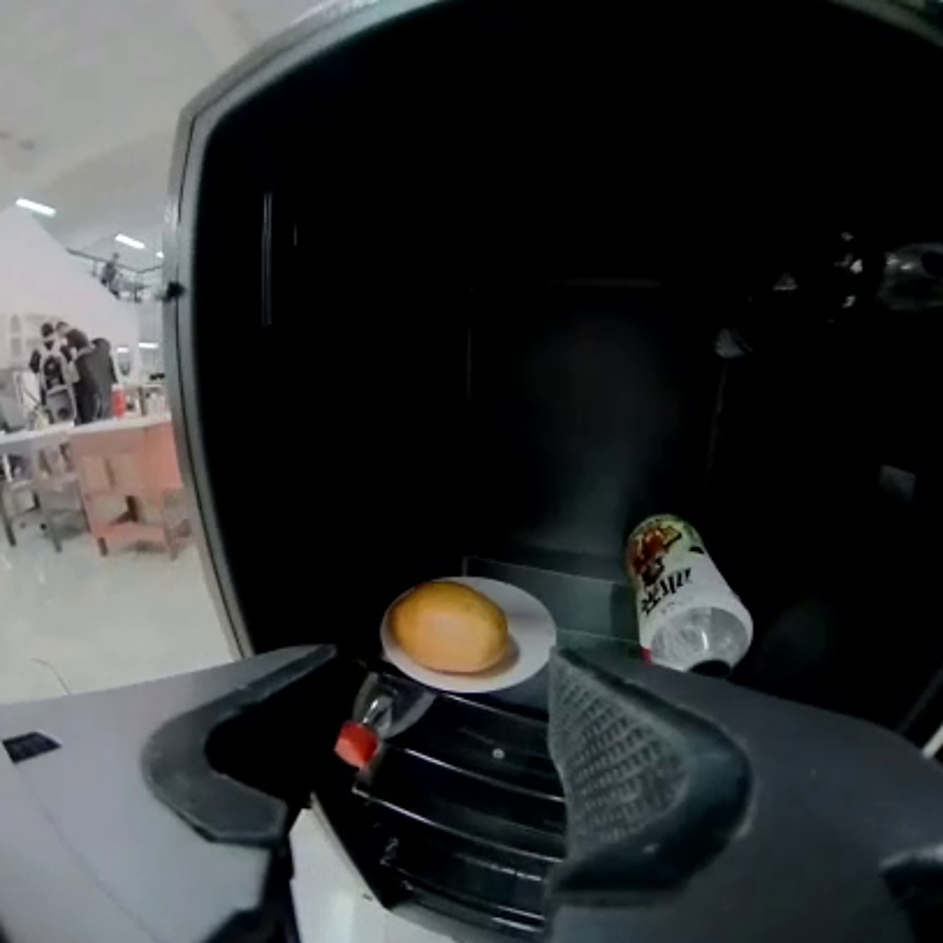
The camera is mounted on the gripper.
[INFO] distance between the white plate at column 534, row 631 and the round golden bun at column 450, row 626 (cm): 11
[INFO] width of the round golden bun at column 450, row 626 (cm): 9
[INFO] depth at the white plate at column 534, row 631 (cm): 32
